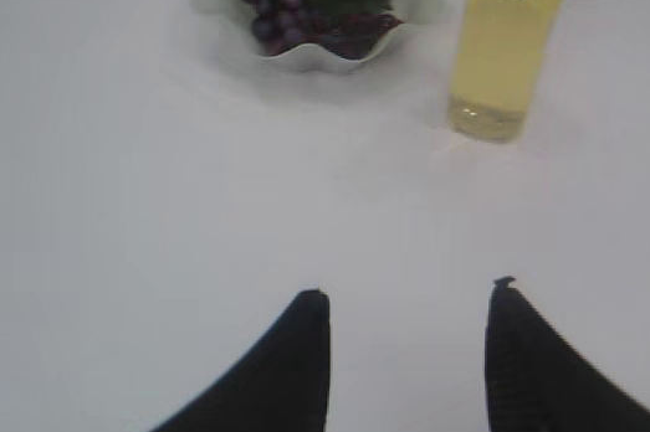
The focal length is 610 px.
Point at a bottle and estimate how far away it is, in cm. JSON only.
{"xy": [505, 42], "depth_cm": 39.7}
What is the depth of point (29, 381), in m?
0.348
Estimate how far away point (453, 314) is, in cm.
37.7
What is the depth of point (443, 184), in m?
0.440
